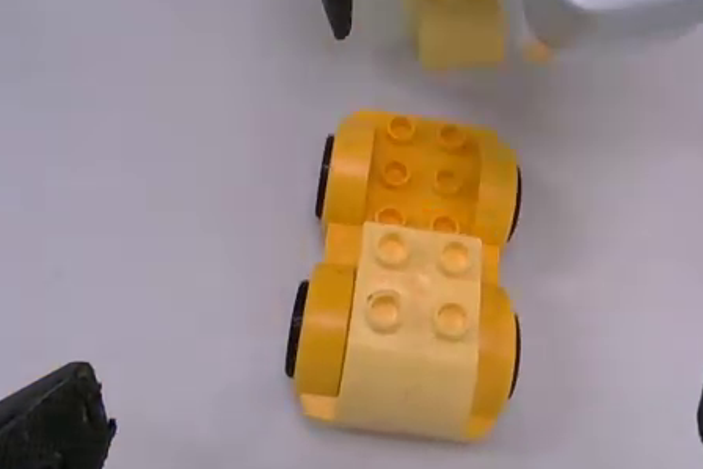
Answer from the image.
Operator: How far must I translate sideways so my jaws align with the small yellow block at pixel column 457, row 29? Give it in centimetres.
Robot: 2.0 right
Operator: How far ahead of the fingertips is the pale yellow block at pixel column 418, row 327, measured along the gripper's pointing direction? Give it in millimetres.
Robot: 48
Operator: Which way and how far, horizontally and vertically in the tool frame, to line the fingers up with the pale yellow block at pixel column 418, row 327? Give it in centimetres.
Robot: 0.4 right, 2.7 down
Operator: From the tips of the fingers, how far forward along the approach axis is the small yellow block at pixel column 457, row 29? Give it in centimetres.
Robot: 15.8
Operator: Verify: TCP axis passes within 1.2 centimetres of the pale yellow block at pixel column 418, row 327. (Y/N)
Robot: N
